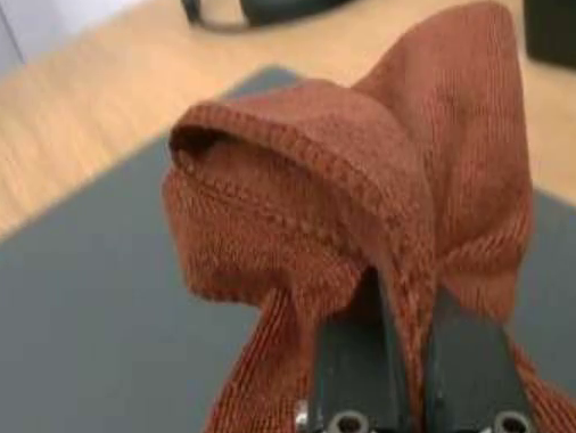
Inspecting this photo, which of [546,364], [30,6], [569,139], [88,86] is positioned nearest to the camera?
[546,364]

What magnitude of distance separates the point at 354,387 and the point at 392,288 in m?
0.028

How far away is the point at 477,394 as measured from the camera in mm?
93

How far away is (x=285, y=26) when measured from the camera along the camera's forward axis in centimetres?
57.4

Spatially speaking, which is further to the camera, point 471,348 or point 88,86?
point 88,86

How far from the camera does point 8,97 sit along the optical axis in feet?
2.205

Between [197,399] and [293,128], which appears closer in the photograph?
[293,128]

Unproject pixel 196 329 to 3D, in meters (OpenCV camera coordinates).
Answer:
(-0.049, 0.048, 0.313)

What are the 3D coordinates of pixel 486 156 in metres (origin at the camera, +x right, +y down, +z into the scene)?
(0.057, -0.013, 0.155)

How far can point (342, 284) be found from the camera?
0.455 ft

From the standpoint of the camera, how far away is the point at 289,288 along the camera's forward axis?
0.150 metres

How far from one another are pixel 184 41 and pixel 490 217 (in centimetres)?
52.5

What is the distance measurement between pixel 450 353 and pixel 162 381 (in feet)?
0.722

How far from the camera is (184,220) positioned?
168 mm

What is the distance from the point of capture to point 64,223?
43.4cm

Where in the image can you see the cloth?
(352, 199)

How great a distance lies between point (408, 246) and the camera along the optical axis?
0.118 m

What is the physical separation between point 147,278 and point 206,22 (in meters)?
0.335
